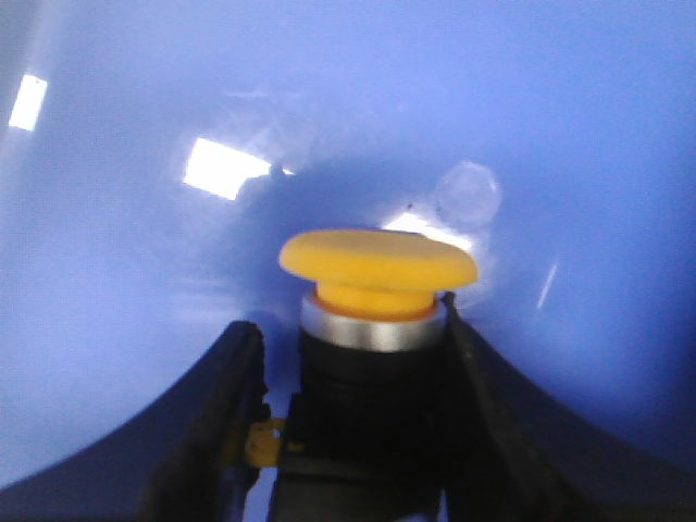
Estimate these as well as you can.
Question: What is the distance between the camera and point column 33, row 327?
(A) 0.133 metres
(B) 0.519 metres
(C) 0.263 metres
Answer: (A) 0.133 metres

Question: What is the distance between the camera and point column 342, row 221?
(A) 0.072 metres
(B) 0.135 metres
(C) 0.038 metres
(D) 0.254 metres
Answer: (B) 0.135 metres

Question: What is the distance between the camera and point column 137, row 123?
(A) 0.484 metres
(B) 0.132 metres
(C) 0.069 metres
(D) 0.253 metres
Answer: (B) 0.132 metres

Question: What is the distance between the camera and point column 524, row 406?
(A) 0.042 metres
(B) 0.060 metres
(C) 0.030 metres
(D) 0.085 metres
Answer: (D) 0.085 metres

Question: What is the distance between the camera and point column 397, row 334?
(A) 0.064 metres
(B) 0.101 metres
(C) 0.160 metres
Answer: (B) 0.101 metres

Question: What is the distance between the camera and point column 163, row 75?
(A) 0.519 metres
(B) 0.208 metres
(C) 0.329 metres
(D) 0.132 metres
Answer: (D) 0.132 metres

